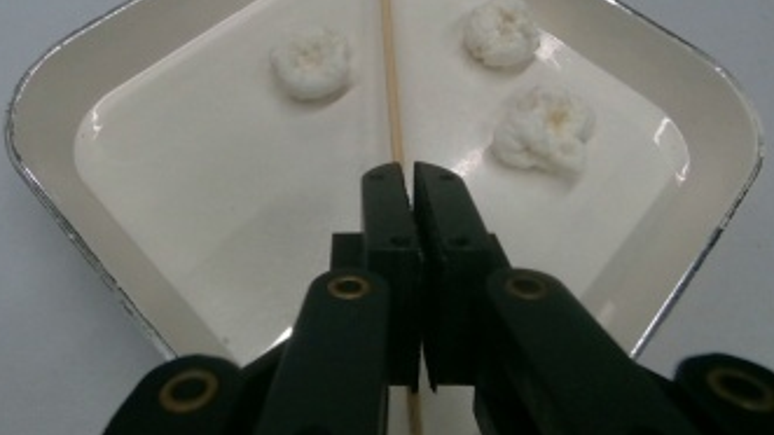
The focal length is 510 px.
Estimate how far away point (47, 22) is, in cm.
16.1
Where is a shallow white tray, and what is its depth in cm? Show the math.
Location: (192, 174)
Opposite edges: (8, 134), (756, 121)
Apparent size = sqrt((756 - 8)^2 + (134 - 121)^2) = 748 px
Physical size ≈ 18.6 cm
Depth = focal length * physical size / apparent size = 510 * 18.6 / 748 = 12.7 cm
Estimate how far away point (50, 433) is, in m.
0.105
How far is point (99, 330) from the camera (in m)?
0.116
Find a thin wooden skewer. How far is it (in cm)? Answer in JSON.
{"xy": [415, 433], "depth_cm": 10.6}
